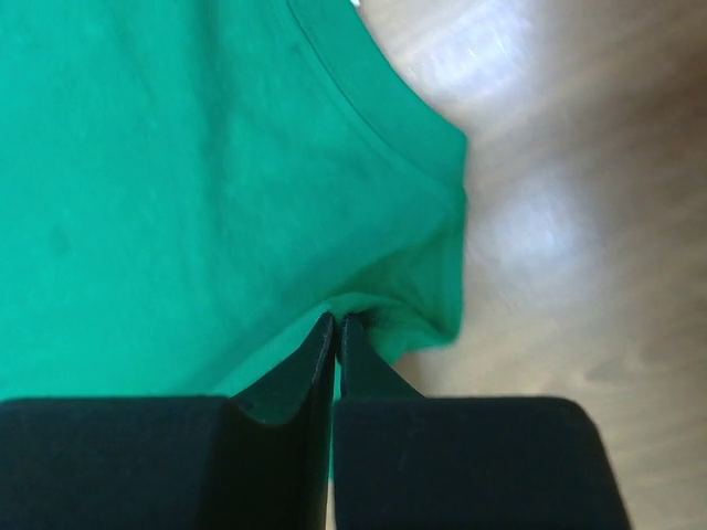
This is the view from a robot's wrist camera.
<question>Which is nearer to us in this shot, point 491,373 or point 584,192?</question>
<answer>point 584,192</answer>
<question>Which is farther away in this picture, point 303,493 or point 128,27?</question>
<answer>point 128,27</answer>
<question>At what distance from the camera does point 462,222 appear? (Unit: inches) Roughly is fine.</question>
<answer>7 in</answer>
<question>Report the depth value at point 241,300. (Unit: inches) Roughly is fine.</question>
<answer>8 in</answer>
